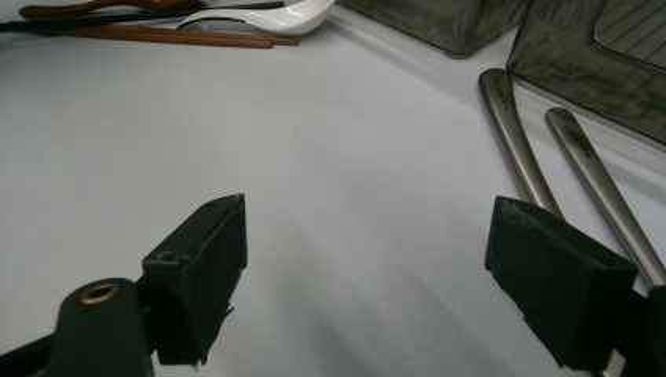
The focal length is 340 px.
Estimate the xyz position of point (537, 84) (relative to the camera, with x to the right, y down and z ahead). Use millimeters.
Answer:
(112, -57, 183)

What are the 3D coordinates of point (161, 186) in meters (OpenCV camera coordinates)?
(-0.085, -0.002, 0.169)

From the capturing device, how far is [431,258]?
5.16 inches

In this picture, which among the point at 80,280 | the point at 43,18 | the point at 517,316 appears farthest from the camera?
the point at 43,18

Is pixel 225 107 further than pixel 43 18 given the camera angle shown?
No

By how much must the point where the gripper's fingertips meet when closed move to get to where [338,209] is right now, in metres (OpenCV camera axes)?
(-0.006, 0.000, 0.037)

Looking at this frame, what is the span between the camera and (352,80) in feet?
0.678

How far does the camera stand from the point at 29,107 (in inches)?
8.87

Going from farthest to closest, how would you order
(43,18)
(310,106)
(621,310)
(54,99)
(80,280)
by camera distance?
(43,18)
(54,99)
(310,106)
(80,280)
(621,310)

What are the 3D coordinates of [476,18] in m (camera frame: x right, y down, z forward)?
(0.084, -0.099, 0.195)

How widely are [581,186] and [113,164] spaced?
228mm

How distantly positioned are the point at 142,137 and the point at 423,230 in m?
0.162

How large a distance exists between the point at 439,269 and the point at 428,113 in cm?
9.0

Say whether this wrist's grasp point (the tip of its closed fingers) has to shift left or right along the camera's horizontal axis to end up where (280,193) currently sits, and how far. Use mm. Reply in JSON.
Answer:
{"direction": "left", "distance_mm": 33}

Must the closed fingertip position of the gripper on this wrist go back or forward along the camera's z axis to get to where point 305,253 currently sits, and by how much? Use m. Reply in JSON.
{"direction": "forward", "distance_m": 0.025}

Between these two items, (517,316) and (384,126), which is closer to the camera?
(517,316)

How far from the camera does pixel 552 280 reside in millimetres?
70

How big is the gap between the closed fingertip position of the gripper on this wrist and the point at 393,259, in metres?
0.031

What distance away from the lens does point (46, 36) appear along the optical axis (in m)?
0.290

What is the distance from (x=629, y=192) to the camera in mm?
140

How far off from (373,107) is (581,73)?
0.102m

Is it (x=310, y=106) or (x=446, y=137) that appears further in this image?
(x=310, y=106)

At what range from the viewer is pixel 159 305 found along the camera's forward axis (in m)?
0.062

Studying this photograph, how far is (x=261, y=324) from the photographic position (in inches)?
4.80

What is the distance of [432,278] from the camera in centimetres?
12.6

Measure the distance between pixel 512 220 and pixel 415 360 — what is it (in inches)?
2.26

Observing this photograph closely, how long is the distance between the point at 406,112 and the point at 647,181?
0.357 ft
